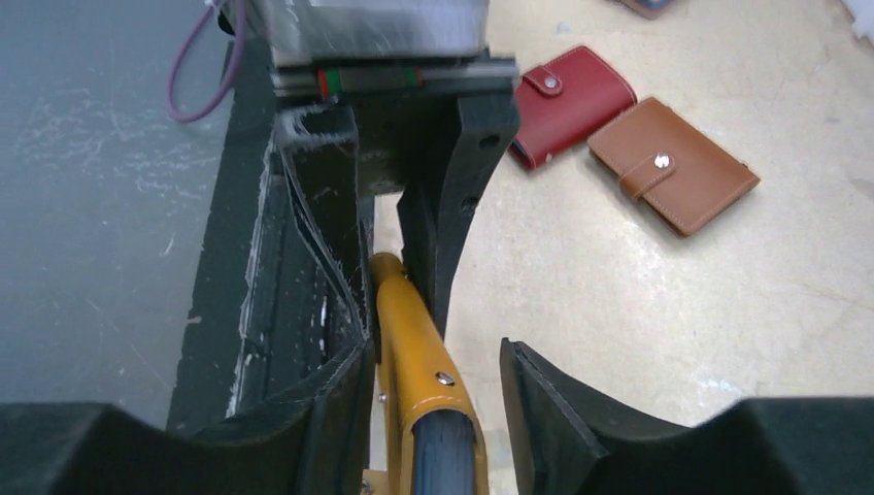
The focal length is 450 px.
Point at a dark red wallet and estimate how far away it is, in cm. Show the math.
Position in the image: (571, 98)
Endpoints: (540, 65), (585, 140)
Size in the image = √((585 - 540)² + (140 - 65)²) = 87 px
True size ≈ 7.6 cm
Distance = focal length × true size / size in the image = 450 × 7.6 / 87 = 39.3 cm
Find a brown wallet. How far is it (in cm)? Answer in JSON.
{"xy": [675, 166], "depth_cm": 32.4}
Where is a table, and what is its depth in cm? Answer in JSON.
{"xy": [639, 310], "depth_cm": 31.2}
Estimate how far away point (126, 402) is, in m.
0.327
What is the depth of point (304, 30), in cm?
11.7
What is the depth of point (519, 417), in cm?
11.3
